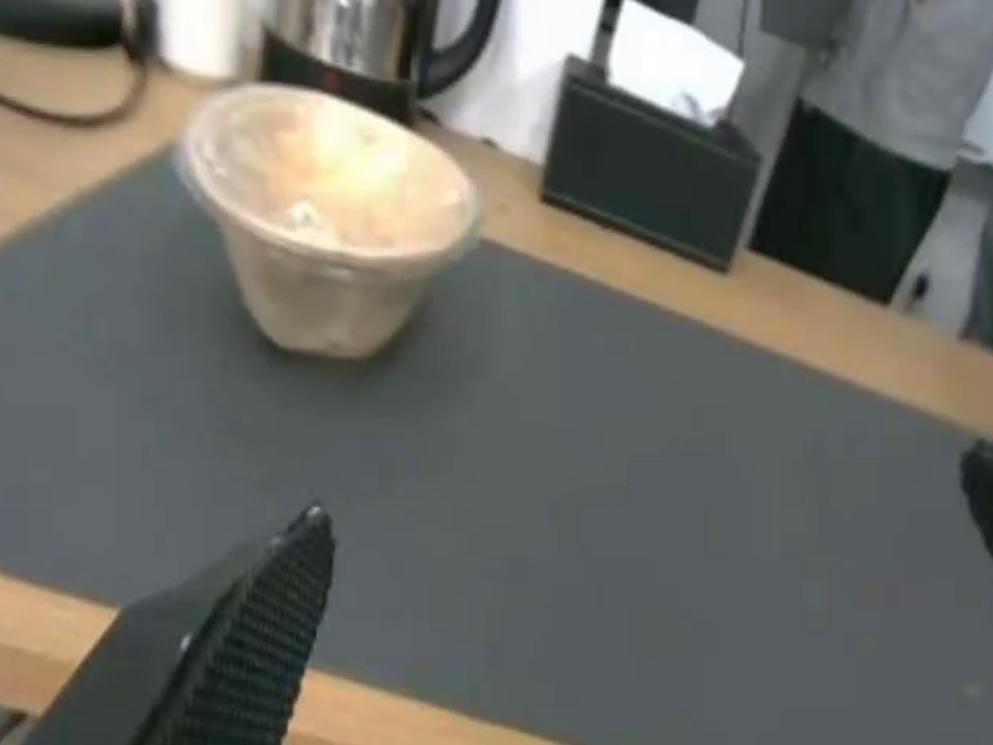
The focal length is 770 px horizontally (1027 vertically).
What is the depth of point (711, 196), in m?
0.718
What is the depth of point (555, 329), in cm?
49.5
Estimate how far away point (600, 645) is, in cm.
28.7
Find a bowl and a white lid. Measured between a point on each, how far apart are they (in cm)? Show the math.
Bowl: pixel (342, 210), depth ≈ 44.1 cm
White lid: pixel (310, 171), depth ≈ 44.6 cm
Gap across the image ≈ 2.8 cm
Depth gap = 44.6 − 44.1 = 0.5 cm
Straight-line distance = √(gap across the image² + depth gap²) = √(2.8² + 0.5²) = 2.8 cm
